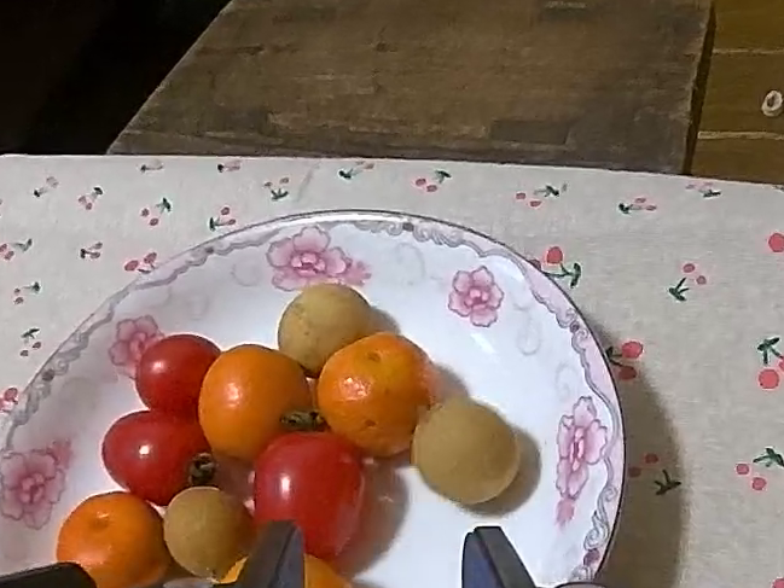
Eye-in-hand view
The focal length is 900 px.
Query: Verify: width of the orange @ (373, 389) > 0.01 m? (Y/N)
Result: Y
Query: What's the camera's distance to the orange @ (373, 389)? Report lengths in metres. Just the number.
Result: 0.245
